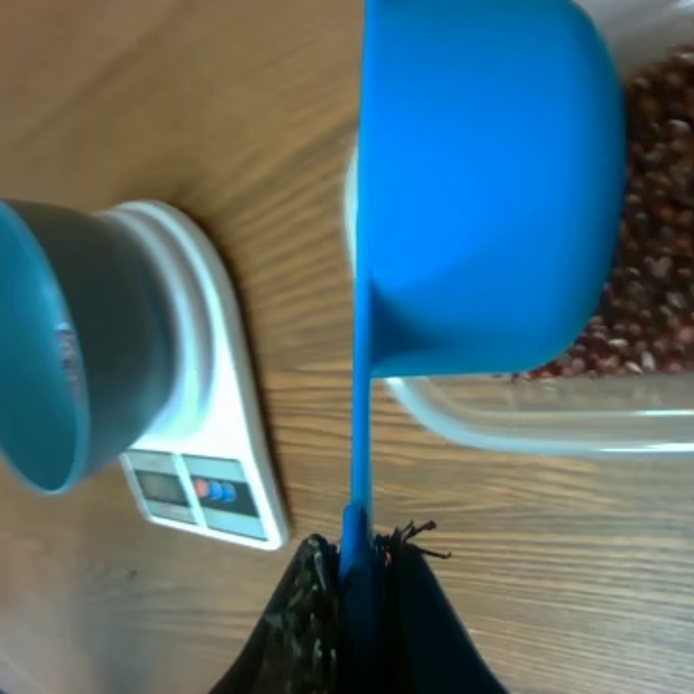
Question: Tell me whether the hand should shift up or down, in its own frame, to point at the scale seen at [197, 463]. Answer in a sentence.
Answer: Go down.

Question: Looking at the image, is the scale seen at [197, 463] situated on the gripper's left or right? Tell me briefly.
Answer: Should be left.

